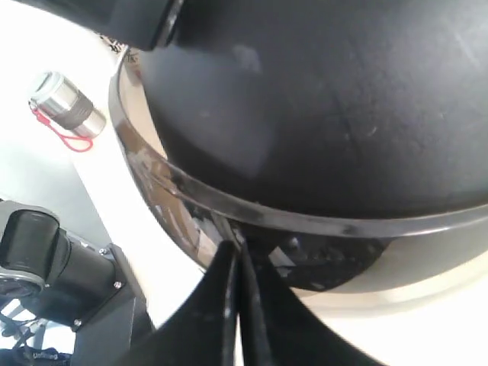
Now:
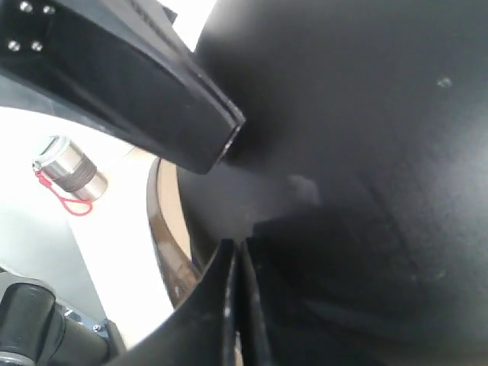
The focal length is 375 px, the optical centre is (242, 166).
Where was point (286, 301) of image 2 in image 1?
on the gripper
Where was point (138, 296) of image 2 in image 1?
[140, 223]
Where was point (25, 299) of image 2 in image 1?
[29, 224]
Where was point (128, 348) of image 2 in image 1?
[134, 271]
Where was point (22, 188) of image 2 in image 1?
[22, 127]
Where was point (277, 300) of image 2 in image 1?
on the gripper
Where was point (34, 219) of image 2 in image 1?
[37, 157]
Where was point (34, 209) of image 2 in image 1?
[36, 147]
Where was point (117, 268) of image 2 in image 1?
[120, 199]
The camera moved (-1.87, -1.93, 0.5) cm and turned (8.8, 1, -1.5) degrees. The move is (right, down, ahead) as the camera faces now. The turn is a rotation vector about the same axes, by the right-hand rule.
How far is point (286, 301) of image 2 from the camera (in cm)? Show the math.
Match in image 1: it moves with the camera, so can't triangulate
Depth by eye ~ 8.2 cm
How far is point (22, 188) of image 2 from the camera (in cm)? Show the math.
Match in image 1: (22, 127)
Lens distortion: small
With the camera's turn undone = (22, 127) rotated by (-8.8, -1, 1.5) degrees = (15, 179)
Shift in y = 179 - 188 = -9 px, too small to triangulate
Depth by eye ~ 77.0 cm
